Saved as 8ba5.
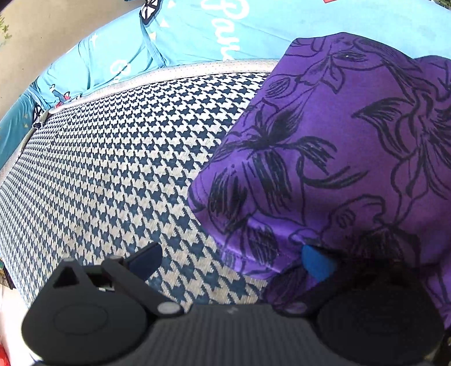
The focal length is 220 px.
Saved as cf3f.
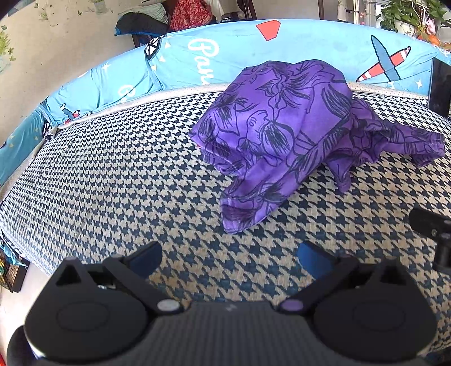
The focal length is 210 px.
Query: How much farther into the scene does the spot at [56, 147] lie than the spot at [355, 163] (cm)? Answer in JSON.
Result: {"estimate_cm": 32.3}
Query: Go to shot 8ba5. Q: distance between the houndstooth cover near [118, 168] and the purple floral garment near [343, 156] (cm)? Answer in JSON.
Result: {"estimate_cm": 28.5}
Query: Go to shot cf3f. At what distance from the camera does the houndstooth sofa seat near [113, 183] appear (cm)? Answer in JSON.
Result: {"estimate_cm": 37.2}
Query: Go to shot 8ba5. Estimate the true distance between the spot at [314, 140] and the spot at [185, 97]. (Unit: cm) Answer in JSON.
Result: {"estimate_cm": 26.7}
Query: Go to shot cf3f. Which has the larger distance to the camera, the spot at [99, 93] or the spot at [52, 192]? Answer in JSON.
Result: {"estimate": "spot at [99, 93]"}
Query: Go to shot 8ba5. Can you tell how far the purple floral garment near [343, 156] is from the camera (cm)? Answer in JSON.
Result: {"estimate_cm": 8.7}
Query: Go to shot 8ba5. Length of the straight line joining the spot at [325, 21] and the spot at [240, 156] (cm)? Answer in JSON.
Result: {"estimate_cm": 29.4}
